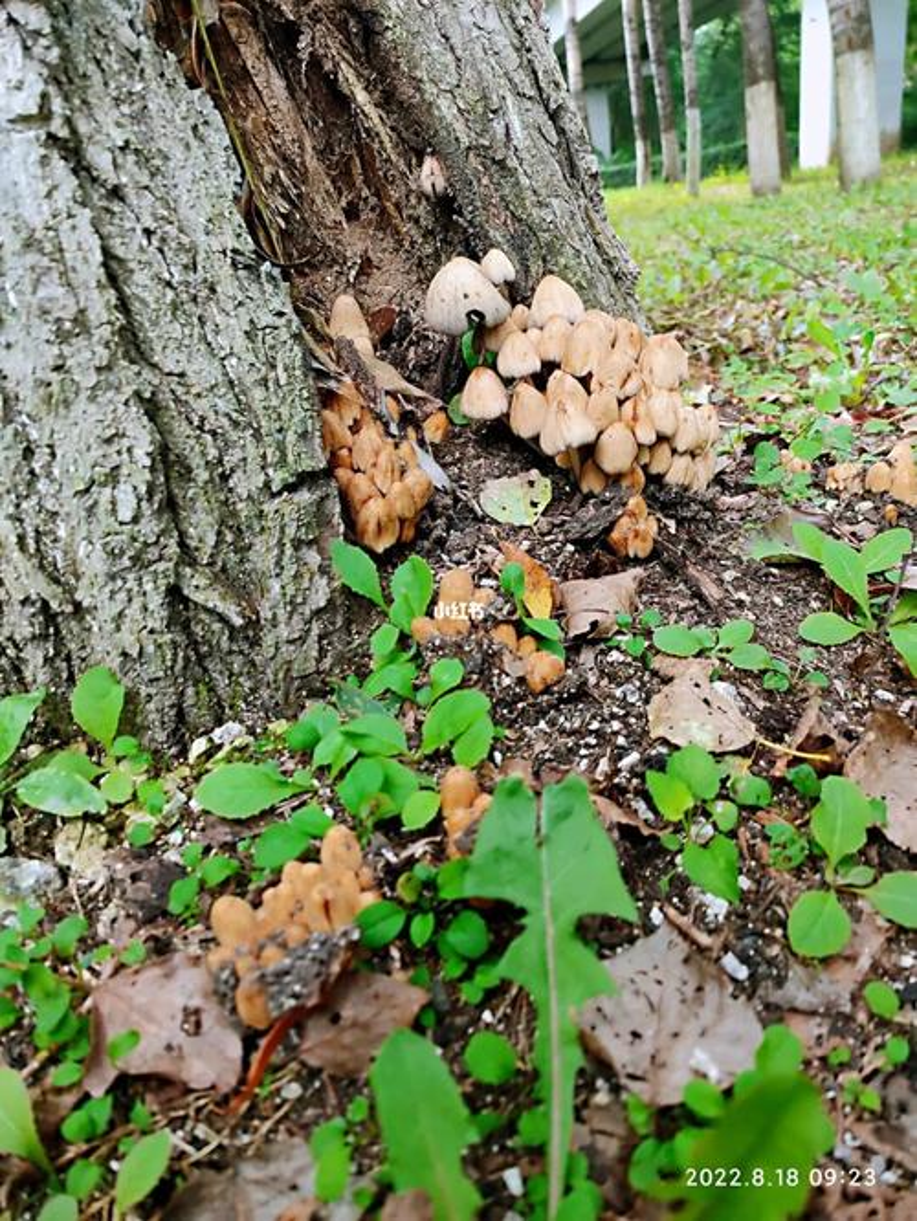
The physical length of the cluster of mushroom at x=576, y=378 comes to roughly 0.140 metres.
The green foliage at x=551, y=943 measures 0.044 metres across.
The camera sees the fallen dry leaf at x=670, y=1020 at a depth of 0.311 metres.
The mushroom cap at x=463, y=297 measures 0.034 metres across.
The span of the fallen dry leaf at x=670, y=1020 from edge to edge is 0.046 metres.
